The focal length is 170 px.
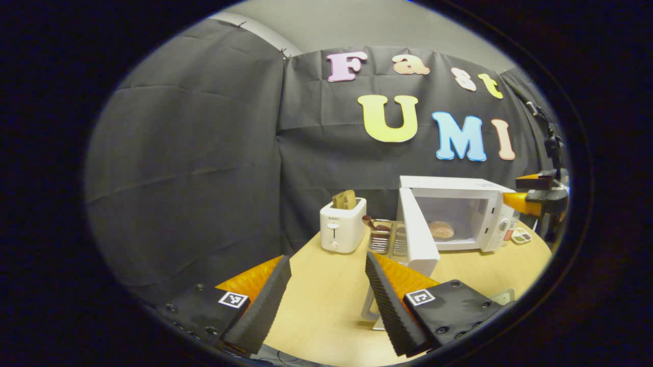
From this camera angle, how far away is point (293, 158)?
0.924 meters

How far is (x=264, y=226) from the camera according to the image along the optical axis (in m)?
0.798

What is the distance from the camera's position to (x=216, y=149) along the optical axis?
554mm

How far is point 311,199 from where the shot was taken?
37.45 inches

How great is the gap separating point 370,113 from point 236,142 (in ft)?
2.374

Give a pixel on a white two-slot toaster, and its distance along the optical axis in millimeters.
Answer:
(342,226), 493 millimeters

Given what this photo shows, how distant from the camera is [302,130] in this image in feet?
2.948

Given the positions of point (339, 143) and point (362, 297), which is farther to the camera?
point (339, 143)

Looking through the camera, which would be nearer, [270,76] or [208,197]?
[208,197]

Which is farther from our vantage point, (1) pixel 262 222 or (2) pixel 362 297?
(1) pixel 262 222

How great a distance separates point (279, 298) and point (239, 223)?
68.4cm

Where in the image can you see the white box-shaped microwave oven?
(461, 211)

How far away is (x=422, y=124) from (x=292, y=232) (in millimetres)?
1112

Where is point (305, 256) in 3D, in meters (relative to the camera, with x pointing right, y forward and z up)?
(-0.072, 0.503, -0.272)

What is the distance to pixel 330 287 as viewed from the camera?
353 millimetres

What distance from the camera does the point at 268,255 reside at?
0.800 metres

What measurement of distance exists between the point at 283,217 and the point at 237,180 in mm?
445

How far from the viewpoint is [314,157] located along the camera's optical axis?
916 millimetres

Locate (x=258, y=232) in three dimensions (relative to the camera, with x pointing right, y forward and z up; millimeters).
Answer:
(-354, 757, -269)
